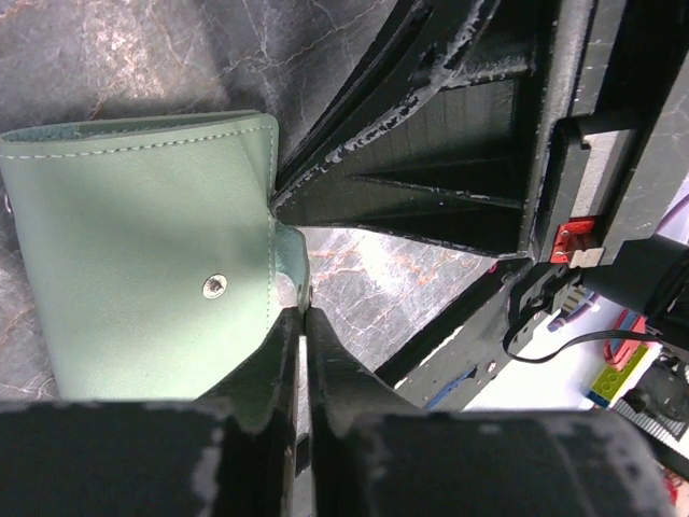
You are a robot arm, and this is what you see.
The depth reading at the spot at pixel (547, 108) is 95 mm.
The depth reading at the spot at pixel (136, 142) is 112 mm.
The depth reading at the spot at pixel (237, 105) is 145 mm.
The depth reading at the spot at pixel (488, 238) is 140 mm.
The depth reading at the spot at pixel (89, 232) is 115 mm.
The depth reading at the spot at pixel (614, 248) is 121 mm.
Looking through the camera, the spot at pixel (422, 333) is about 310 mm away.
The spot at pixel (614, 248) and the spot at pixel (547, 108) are 46 mm apart.
